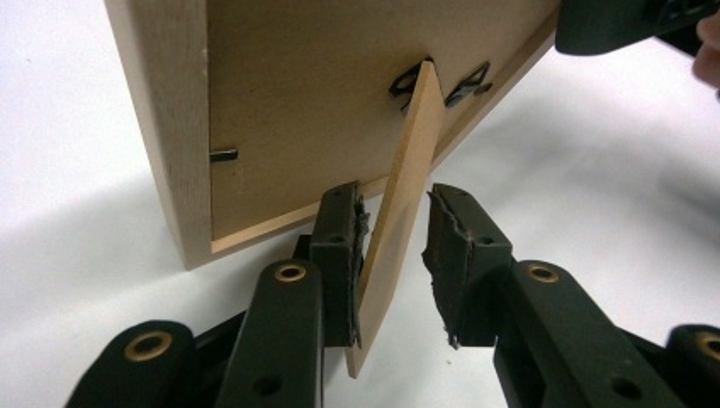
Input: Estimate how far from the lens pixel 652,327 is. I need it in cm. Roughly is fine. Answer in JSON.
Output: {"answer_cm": 16}
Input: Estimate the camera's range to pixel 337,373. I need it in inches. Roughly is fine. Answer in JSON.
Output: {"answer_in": 5}
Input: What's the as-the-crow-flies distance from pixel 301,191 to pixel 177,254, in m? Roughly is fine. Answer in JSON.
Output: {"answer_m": 0.05}
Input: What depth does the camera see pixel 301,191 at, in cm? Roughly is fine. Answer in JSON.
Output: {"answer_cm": 13}
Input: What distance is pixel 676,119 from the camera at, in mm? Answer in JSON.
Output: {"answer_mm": 295}
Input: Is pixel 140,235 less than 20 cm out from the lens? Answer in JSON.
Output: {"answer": true}
